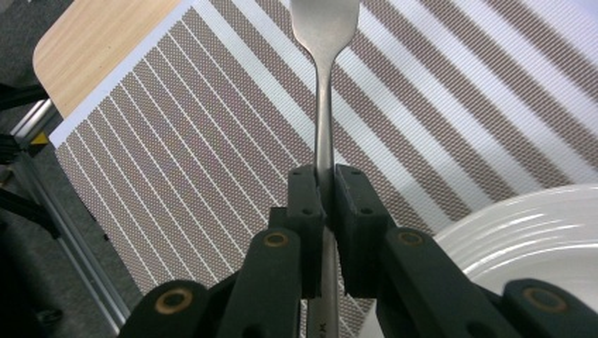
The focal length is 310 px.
Operator: The spot at 484,45: less than 10 centimeters from camera?
Robot: no
Operator: The spot at 442,71 is how far from the camera?
Robot: approximately 17.1 centimeters
Operator: What's the range from the camera to the spot at 154,52?
Robot: approximately 21.7 centimeters
Operator: Quick one: depth of the spot at 378,19?
Robot: approximately 18.0 centimeters
Operator: Along the viewing direction, how far away is the spot at 301,86?
Robot: approximately 18.9 centimeters
